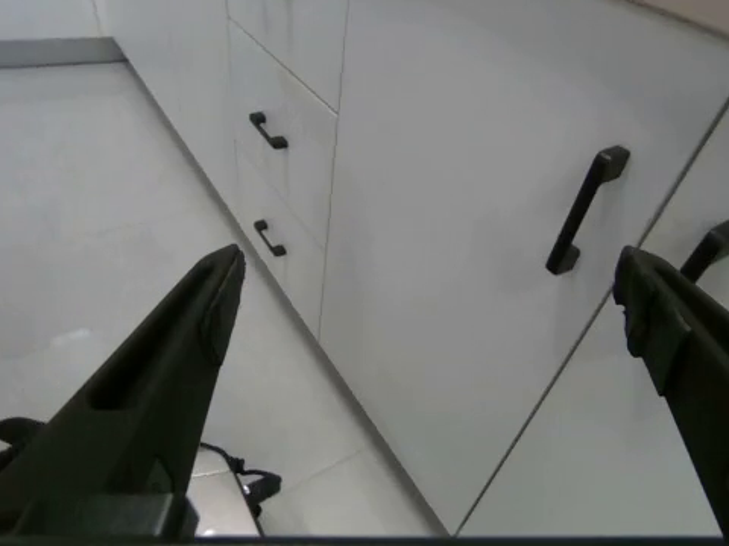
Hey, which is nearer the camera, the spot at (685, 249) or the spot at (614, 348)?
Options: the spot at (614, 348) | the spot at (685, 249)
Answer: the spot at (685, 249)
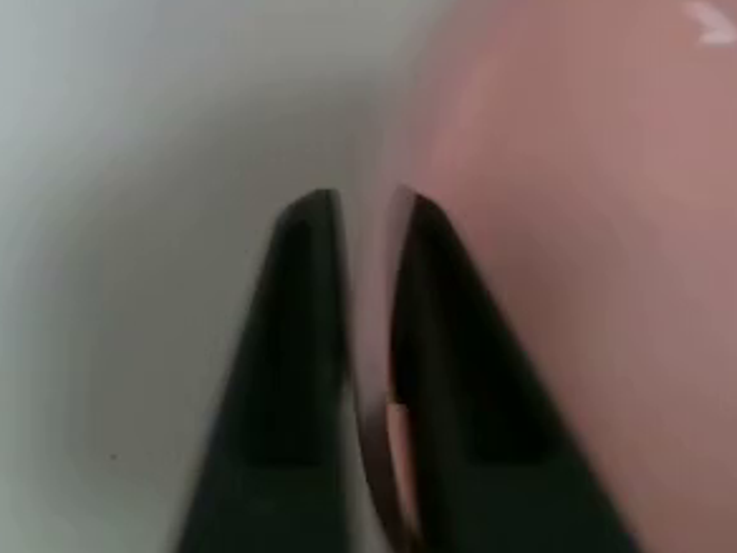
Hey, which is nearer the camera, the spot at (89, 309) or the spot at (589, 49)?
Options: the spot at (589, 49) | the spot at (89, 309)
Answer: the spot at (589, 49)
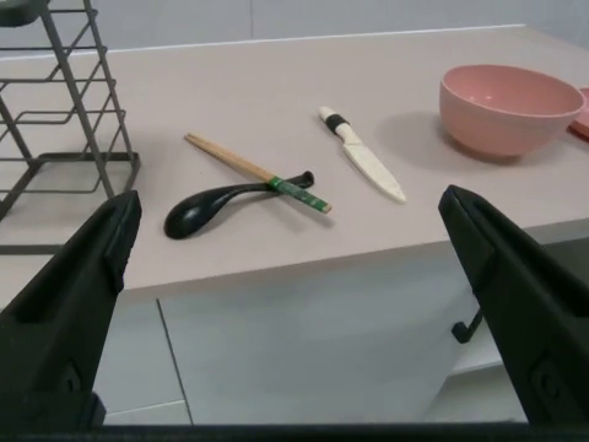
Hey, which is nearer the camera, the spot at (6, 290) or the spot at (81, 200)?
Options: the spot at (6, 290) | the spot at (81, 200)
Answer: the spot at (6, 290)
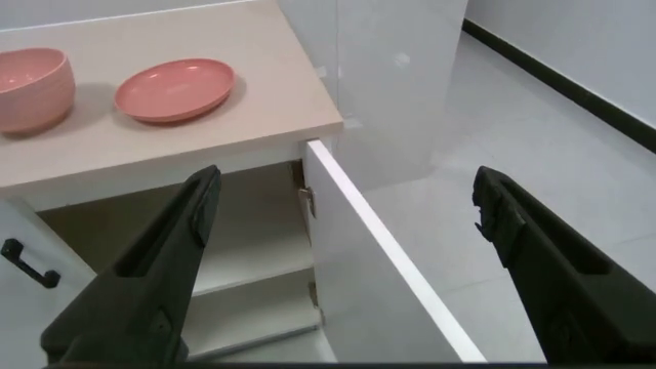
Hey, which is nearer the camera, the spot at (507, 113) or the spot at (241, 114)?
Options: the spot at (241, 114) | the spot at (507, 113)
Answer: the spot at (241, 114)
